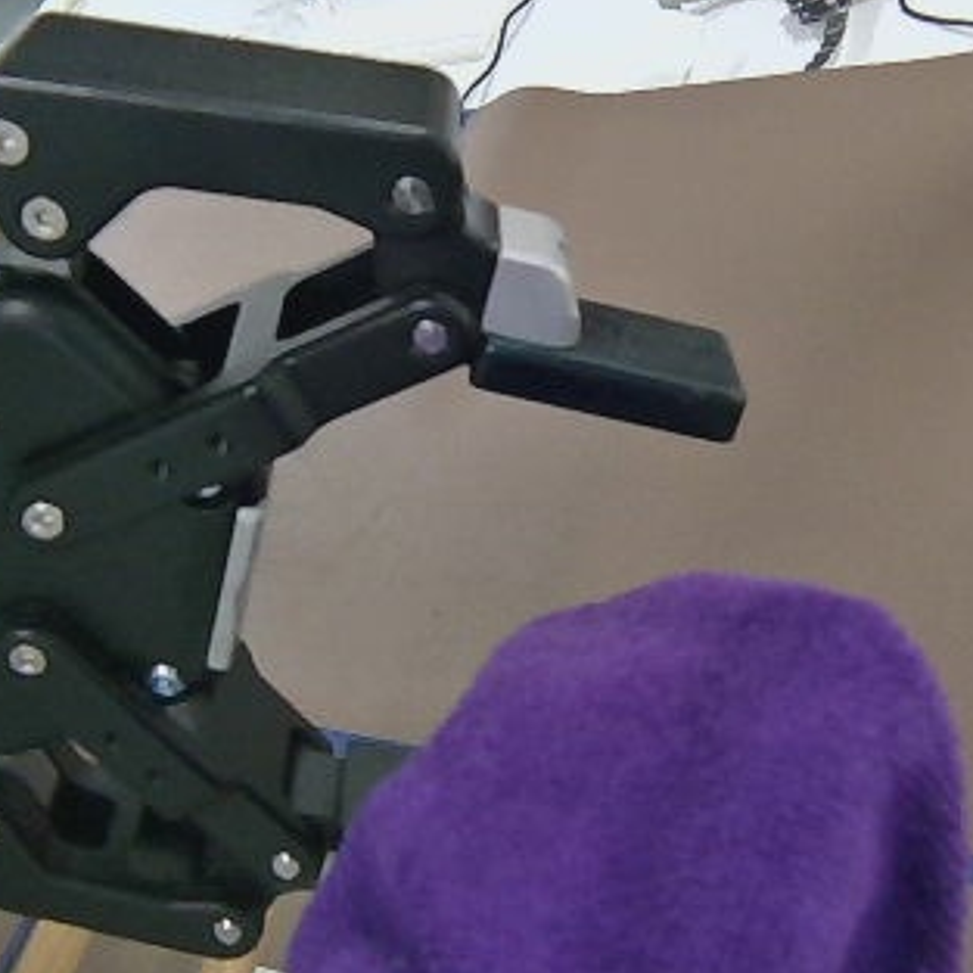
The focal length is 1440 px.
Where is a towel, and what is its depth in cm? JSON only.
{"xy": [641, 924], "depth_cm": 15.6}
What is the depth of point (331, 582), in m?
0.664
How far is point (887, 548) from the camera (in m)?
0.544
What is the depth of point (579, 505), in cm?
62.6
